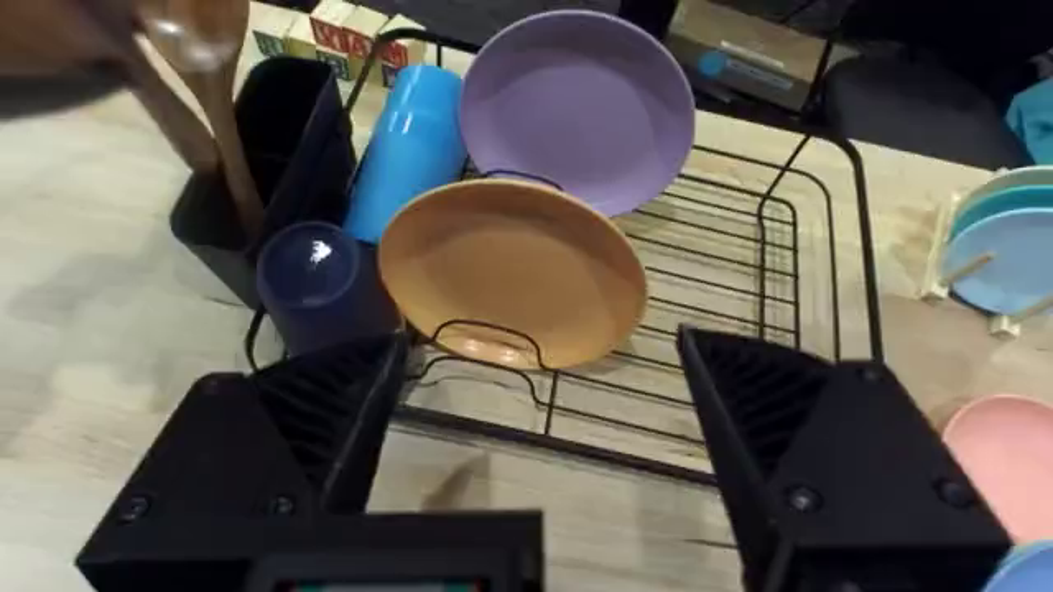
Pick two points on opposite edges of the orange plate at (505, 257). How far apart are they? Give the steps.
True size ≈ 17.0 cm
Opposite edges: (386, 233), (645, 303)
Apparent size = √((645 − 386)² + (303 − 233)²) = 268 px
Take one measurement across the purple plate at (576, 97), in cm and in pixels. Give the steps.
True size ≈ 17.1 cm
Opposite edges: (471, 66), (691, 144)
Apparent size = √((691 − 471)² + (144 − 66)²) = 233 px
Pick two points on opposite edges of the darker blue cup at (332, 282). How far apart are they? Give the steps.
True size ≈ 5.9 cm
Opposite edges: (265, 307), (376, 266)
Apparent size = √((376 − 265)² + (307 − 266)²) = 118 px
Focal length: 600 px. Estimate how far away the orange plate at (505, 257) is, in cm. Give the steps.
Distance from the camera = focal length × true size / apparent size = 600 × 17.0 / 268 = 38.1 cm
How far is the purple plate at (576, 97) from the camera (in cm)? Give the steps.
Distance from the camera = focal length × true size / apparent size = 600 × 17.1 / 233 = 44.0 cm
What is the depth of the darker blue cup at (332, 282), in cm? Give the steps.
Distance from the camera = focal length × true size / apparent size = 600 × 5.9 / 118 = 30.0 cm
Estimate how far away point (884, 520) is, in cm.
10.5
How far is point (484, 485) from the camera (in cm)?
42.5
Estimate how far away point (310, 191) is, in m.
0.407
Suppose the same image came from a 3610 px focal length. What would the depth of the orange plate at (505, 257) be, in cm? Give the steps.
Distance from the camera = focal length × true size / apparent size = 3610 × 17.0 / 268 = 229.0 cm
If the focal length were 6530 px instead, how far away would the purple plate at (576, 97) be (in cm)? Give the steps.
Distance from the camera = focal length × true size / apparent size = 6530 × 17.1 / 233 = 479.2 cm
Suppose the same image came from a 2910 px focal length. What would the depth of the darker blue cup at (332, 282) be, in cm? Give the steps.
Distance from the camera = focal length × true size / apparent size = 2910 × 5.9 / 118 = 145.5 cm
